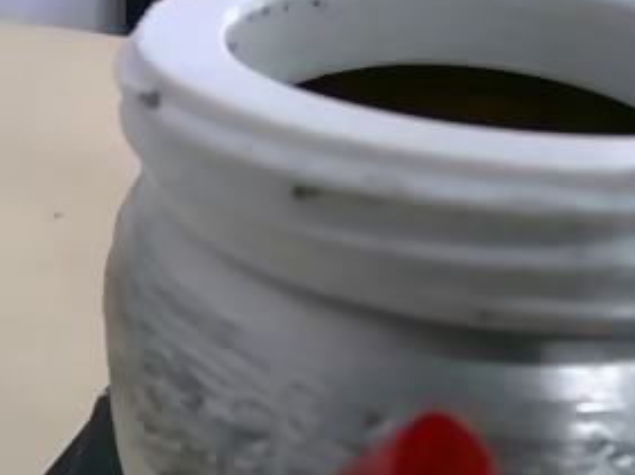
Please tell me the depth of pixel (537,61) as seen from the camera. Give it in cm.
Approximately 6.9 centimetres.
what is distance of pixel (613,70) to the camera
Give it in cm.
Approximately 6.7 centimetres.
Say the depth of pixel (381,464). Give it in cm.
Approximately 5.7 centimetres.
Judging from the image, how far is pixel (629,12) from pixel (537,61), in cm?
Approximately 0.8 centimetres.
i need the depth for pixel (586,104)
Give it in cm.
Approximately 6.9 centimetres.
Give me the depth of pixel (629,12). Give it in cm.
Approximately 6.5 centimetres.
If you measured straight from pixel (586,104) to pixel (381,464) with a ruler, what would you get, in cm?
Approximately 3.2 centimetres.
